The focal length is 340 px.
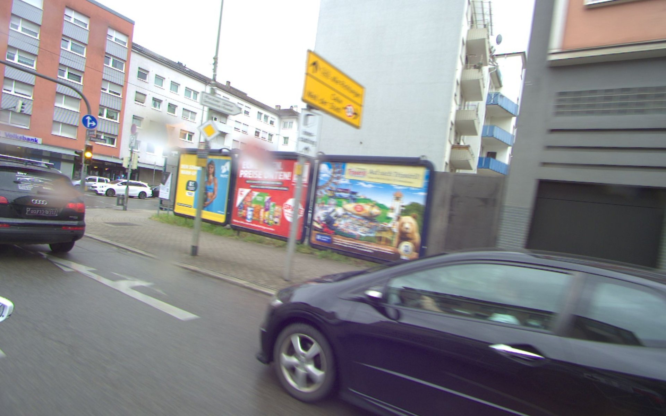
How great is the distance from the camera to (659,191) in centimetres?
664

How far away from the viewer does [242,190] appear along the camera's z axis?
1284cm

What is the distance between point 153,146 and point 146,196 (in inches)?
666

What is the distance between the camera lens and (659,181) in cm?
639

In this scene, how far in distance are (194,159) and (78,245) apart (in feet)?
26.9

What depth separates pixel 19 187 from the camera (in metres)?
5.91

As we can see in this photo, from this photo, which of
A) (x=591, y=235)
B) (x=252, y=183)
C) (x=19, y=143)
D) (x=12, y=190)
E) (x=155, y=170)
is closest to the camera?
(x=12, y=190)

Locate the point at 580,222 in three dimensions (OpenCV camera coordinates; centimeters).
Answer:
(527, 10, 733)

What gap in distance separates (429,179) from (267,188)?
5.84 metres

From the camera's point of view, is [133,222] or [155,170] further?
[155,170]

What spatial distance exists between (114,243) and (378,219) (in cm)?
729

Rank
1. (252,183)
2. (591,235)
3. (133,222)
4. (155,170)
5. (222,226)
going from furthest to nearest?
1. (155,170)
2. (133,222)
3. (222,226)
4. (252,183)
5. (591,235)

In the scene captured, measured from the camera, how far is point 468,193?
8.37 meters

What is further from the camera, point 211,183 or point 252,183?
point 211,183

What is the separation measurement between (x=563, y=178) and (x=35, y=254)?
1085 centimetres

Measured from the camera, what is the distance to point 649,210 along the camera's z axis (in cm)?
673

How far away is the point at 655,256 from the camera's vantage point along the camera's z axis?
665 cm

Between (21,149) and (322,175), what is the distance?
4263 cm

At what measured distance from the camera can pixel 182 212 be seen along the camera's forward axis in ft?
49.1

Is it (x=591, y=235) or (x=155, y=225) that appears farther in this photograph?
(x=155, y=225)

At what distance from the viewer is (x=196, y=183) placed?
1446 centimetres

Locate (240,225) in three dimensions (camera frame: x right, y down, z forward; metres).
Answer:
(-3.52, 0.30, 12.80)

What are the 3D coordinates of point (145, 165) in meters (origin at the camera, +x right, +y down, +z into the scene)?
(-22.86, -6.06, 41.35)
